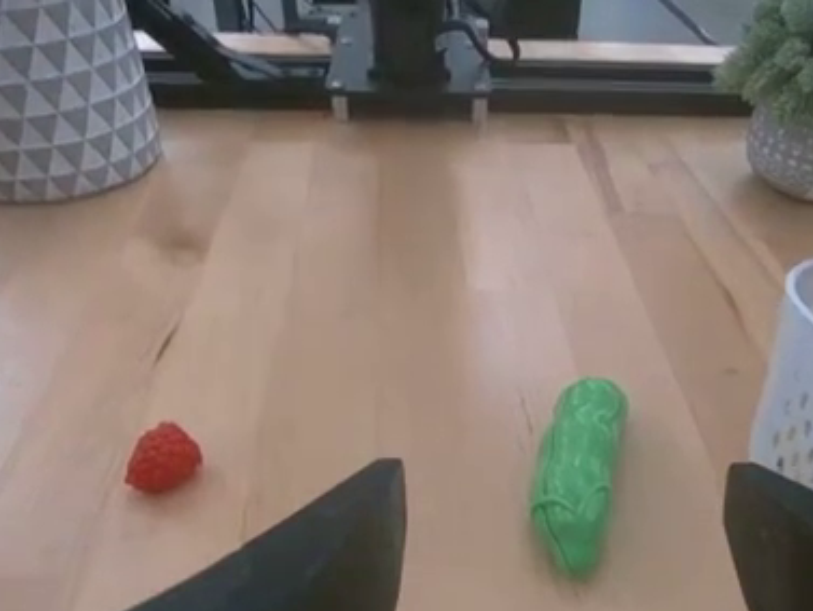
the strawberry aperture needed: 2.8 centimetres
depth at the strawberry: 26.0 centimetres
